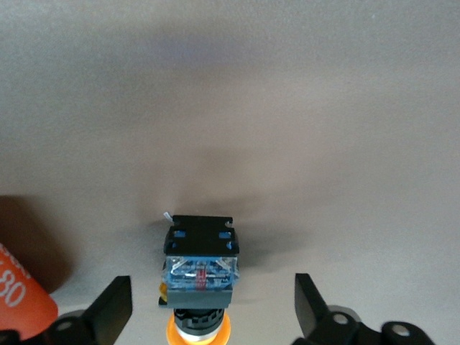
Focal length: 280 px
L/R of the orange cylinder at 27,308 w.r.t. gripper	left
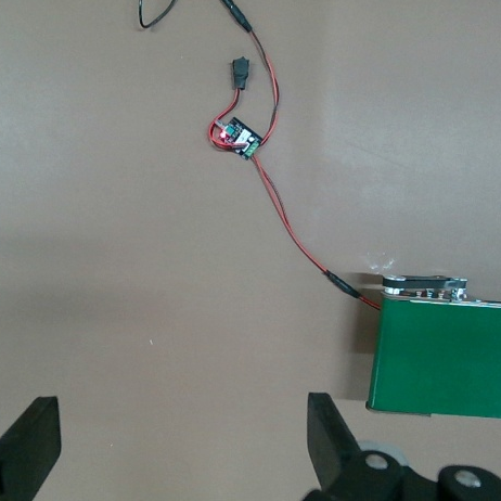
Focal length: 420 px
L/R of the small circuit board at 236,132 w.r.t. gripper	right
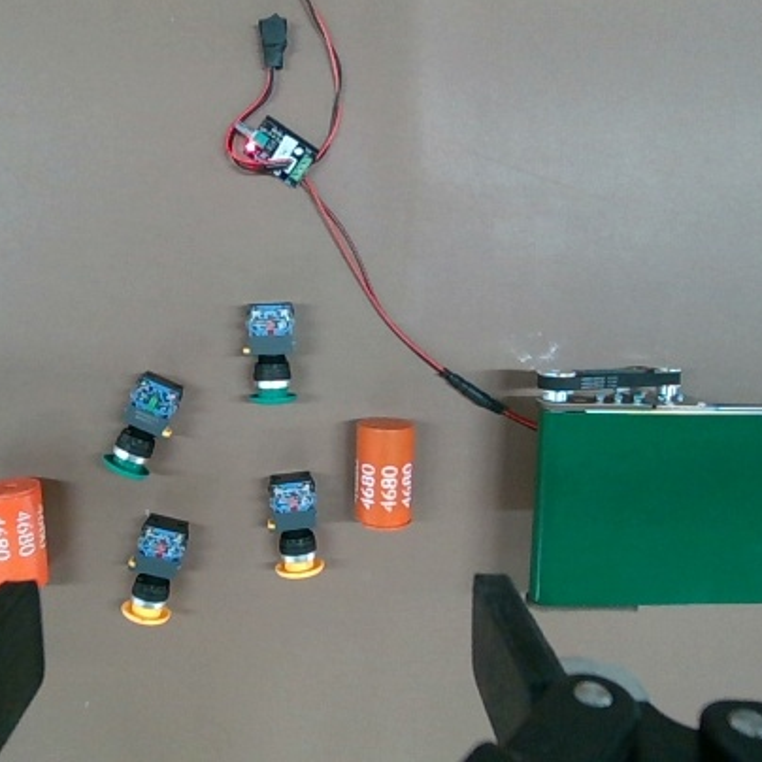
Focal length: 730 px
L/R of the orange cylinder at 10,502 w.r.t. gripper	left
